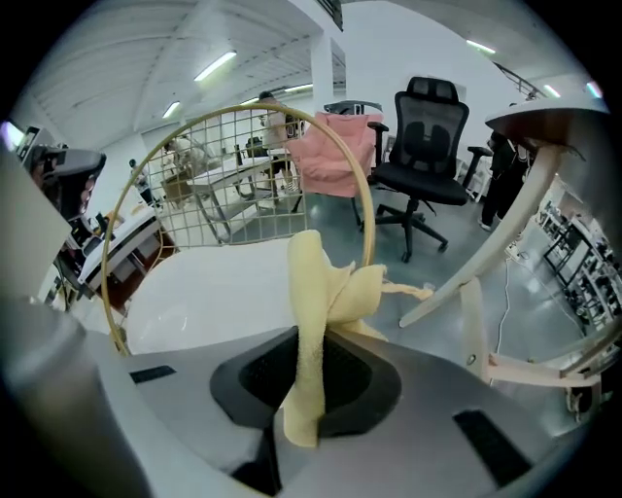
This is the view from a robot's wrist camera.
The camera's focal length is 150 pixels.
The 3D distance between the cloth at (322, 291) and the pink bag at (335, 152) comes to 142.5 cm.
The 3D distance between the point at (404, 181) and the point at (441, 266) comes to 63.3 cm.
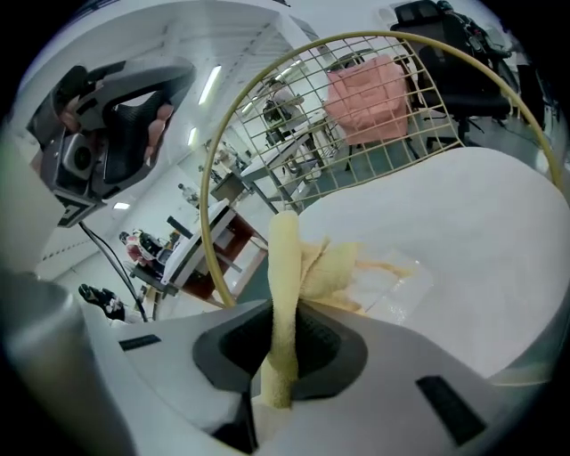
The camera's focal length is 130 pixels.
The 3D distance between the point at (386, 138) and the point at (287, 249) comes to 116.8 cm.
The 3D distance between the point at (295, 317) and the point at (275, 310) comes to 1.4 cm.
